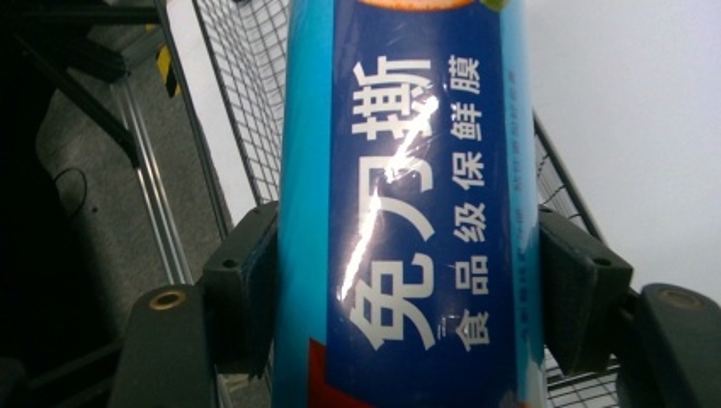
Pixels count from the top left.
* **camera range to the point at [675, 272] (inches):** 8.0
* **measured depth of the point at [461, 286] (inches):** 2.5
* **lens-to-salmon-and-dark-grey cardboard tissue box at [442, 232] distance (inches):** salmon-and-dark-grey cardboard tissue box not found
